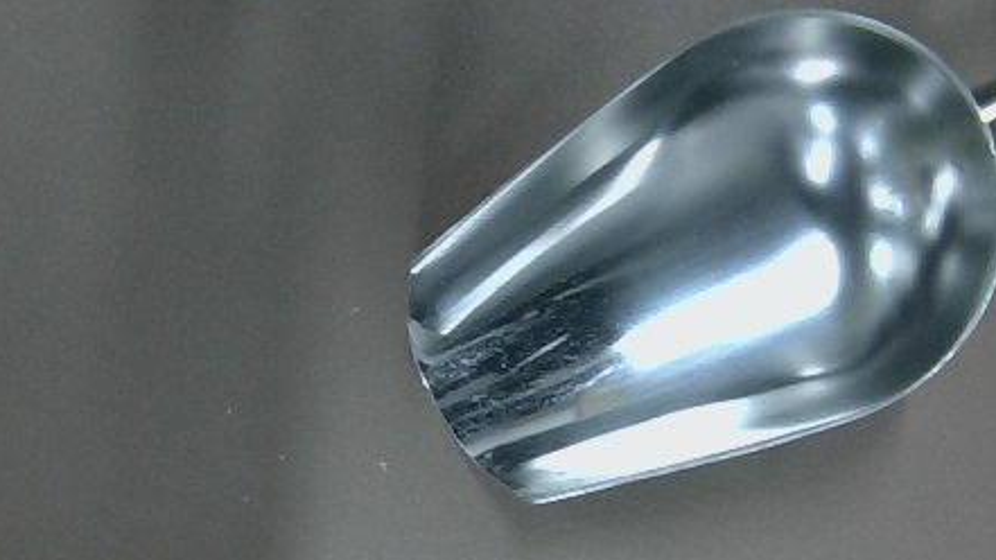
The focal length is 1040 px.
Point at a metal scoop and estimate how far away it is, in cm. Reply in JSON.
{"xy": [748, 256], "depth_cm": 26.0}
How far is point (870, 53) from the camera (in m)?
0.242
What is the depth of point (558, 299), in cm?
26.4
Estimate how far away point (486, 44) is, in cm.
27.3
